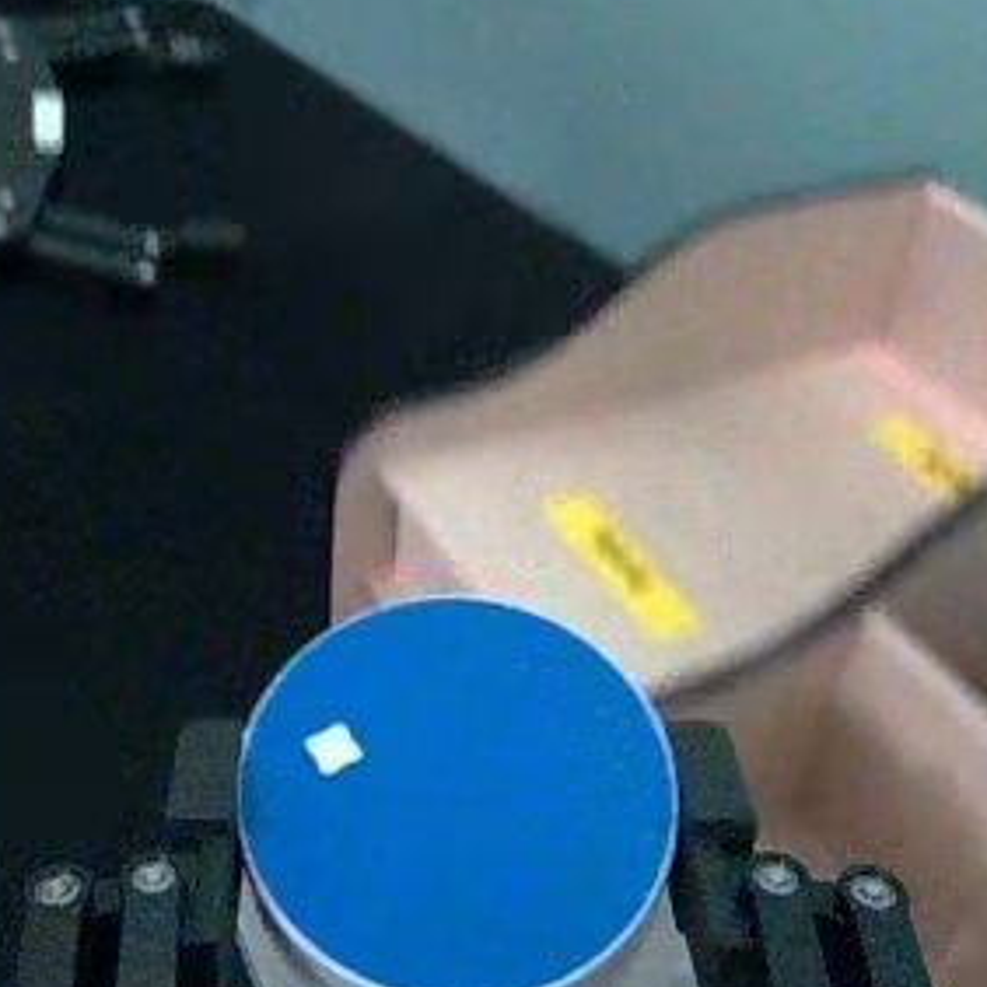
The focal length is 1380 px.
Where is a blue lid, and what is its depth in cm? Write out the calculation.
Location: (456, 771)
Opposite edges: (243, 801), (673, 801)
Size in pixels = 673 - 243 = 430 px
True size: about 4.5 cm
Depth = focal length * true size / size in pixels = 1380 * 4.5 / 430 = 14.4 cm
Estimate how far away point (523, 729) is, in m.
0.149
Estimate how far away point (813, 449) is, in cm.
37.4
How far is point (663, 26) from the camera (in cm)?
57.2
